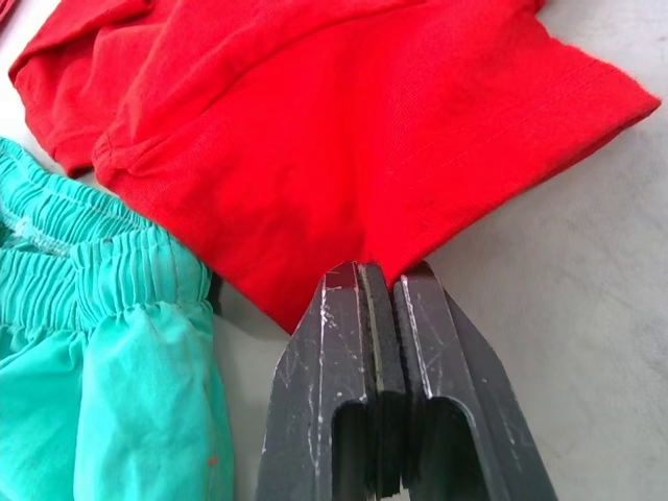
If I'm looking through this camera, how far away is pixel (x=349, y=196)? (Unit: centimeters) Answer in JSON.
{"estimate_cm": 11.1}

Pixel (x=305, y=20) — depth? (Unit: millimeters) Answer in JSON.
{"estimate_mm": 129}

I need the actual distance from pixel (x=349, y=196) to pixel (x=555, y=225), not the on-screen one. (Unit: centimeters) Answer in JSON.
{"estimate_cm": 5.1}

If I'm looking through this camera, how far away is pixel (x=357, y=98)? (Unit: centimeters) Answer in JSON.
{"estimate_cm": 12.1}

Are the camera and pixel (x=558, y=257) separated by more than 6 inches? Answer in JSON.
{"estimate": false}

